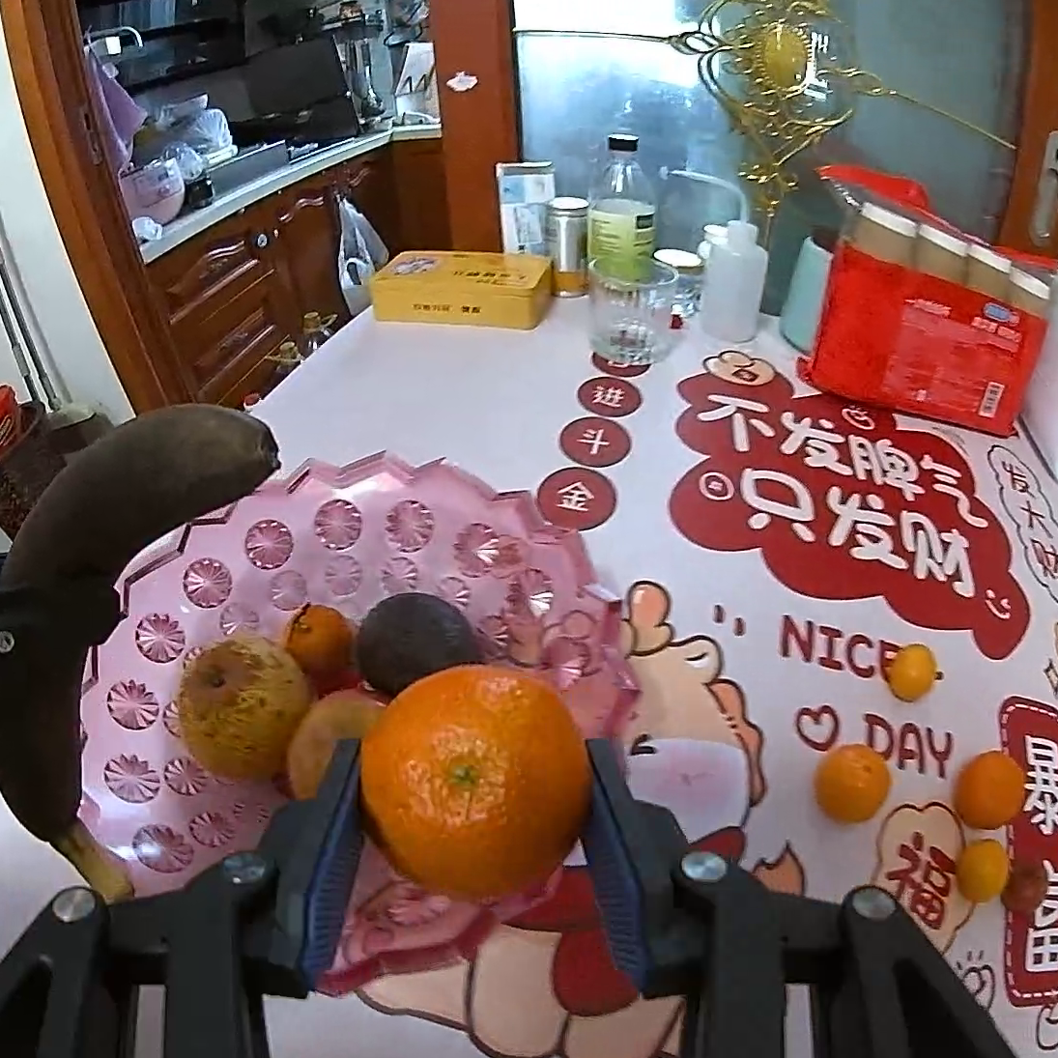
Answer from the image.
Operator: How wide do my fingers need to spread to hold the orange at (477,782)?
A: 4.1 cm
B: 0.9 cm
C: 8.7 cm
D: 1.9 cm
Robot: A
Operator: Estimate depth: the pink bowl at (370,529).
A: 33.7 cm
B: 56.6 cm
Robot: A
